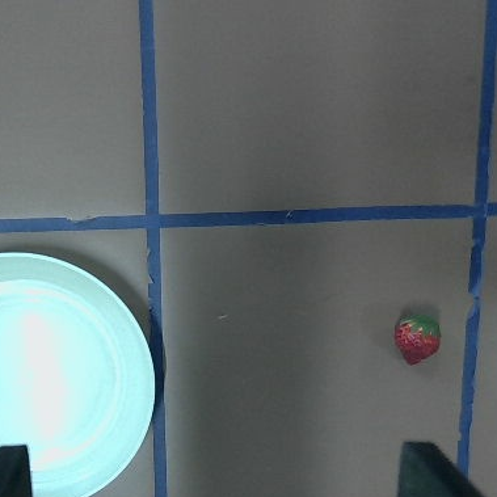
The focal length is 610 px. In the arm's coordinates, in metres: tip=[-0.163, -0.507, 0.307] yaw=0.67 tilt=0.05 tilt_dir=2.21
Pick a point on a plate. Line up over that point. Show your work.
Plate: at (17, 348)
Where the gripper would land: (193, 300)
Error right in the picture ≈ -0.133 m
Error up in the picture ≈ -0.035 m
Picture right, in the arm's axes = (cos(yaw), sin(yaw)) = (cos(0.67), sin(0.67)) = (0.784, 0.621)
Picture up, in the arm's axes = (-sin(yaw), cos(yaw)) = (-0.621, 0.784)
Move = error right · picture right + error up · picture up = -0.133 · (0.784, 0.621) + (-0.035) · (-0.621, 0.784) = (-0.083, -0.110) m
Target = tip + move = (-0.163, -0.507) + (-0.083, -0.110) = (-0.246, -0.617) m
Length of the move = √((-0.083)² + (-0.110)²) = 0.138 m
Lined up before the move (within 0.02 m)? 0.138 ≥ 0.02, so no
